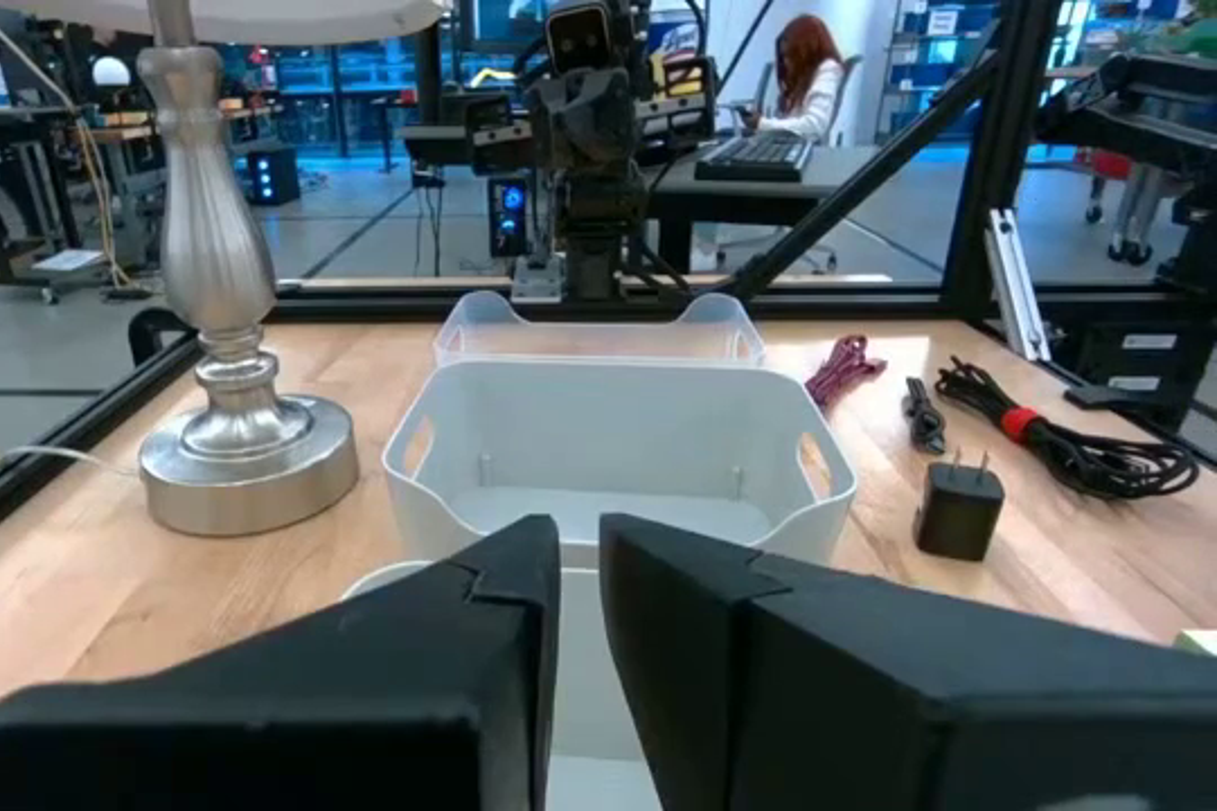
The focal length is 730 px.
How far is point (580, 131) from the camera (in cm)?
50.1
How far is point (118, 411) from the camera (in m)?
0.563
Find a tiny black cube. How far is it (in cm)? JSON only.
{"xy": [963, 498], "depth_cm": 36.5}
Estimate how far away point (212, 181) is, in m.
0.390
